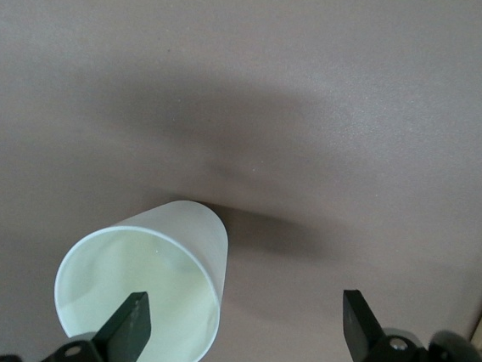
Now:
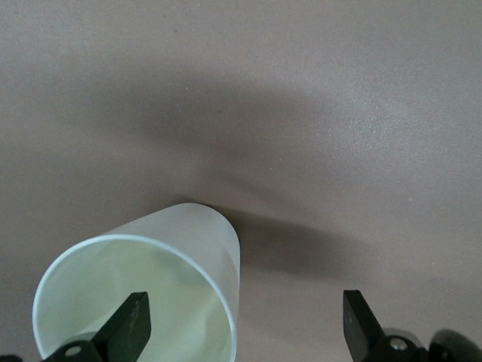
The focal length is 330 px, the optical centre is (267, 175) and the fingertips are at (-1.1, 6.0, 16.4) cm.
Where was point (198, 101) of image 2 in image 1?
[194, 100]
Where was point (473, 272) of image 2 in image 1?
[439, 252]
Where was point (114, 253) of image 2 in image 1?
[121, 242]
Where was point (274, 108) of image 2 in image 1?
[267, 105]
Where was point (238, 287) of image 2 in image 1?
[224, 275]
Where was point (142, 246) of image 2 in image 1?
[145, 236]
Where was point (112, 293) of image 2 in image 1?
[119, 278]
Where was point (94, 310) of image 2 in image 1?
[104, 293]
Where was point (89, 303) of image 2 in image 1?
[100, 287]
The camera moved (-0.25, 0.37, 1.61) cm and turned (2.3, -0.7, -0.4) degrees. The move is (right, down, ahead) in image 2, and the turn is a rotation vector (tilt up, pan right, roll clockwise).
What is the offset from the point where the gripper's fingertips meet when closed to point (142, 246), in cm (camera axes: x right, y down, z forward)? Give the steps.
In image 1: (145, 236)
Lens distortion: small
Without the rotation = (145, 236) rotated by (-2.3, 0.7, 0.4) degrees = (148, 249)
Shift in x = 148 - 142 = 6 px, too small to triangulate
Depth ≈ 19.0 cm
Right of the camera = (x - centre x) * depth / focal length = (142 - 267) * 19.0 / 330 = -7.2 cm
Down from the camera = (y - centre y) * depth / focal length = (246 - 175) * 19.0 / 330 = 4.1 cm
Offset = (right, down, depth) - fingertips = (-7.2, 4.1, 19.0) - (-1.1, 6.0, 16.4) = (-6.1, -1.9, 2.6) cm
Between the fingers? no
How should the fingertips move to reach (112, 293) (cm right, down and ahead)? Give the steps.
In image 1: (119, 278)
Lens distortion: small
Without the rotation = (119, 278) rotated by (-2.3, 0.7, 0.4) degrees = (121, 291)
Shift in x = 121 - 112 = 9 px, too small to triangulate
Depth ≈ 15.9 cm
Right of the camera ≈ -7.6 cm
Down from the camera ≈ 5.8 cm
Offset = (right, down, depth) - fingertips = (-7.6, 5.8, 15.9) - (-1.1, 6.0, 16.4) = (-6.5, -0.2, -0.5) cm
Between the fingers? no
